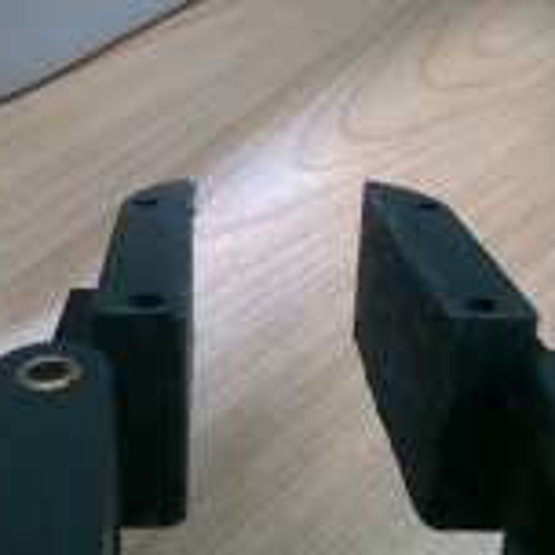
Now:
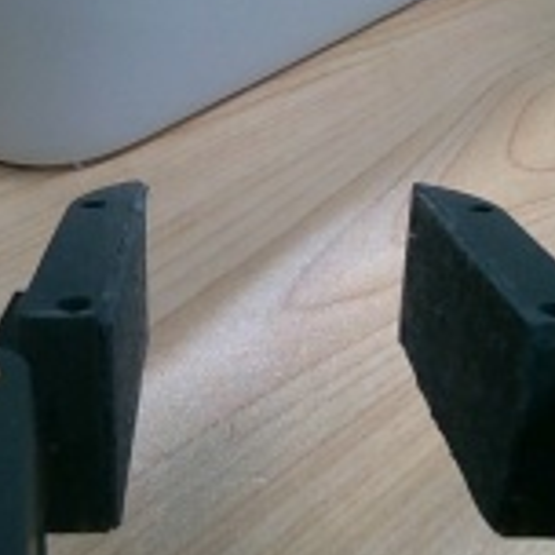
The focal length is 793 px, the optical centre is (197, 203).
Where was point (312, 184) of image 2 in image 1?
[215, 112]
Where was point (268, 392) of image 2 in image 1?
hidden
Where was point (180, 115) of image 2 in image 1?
[78, 48]
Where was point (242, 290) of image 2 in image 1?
hidden
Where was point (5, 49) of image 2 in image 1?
out of view
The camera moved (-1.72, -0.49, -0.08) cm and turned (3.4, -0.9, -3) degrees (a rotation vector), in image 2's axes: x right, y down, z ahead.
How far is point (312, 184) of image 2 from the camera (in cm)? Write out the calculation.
Match in image 1: (215, 112)
Lens distortion: small
Without the rotation = (215, 112) rotated by (-3.4, 0.9, 3) degrees = (231, 161)
Disparity in x = 231 − 312 = -81 px
Pixels from centre = 231 − 197 = 34 px
Depth = (focal length × move right − pixels from centre × move ahead) ÷ disparity = (793 × (-1.72) − 34 × (-0.08)) ÷ (-81) = (-1363.96 − (-2.72)) ÷ (-81) = -1361.24 ÷ (-81) = 16.8 cm
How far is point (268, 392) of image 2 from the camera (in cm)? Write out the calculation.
Match in image 1: hidden, so can't triangulate
Estimated depth ≈ 13.6 cm
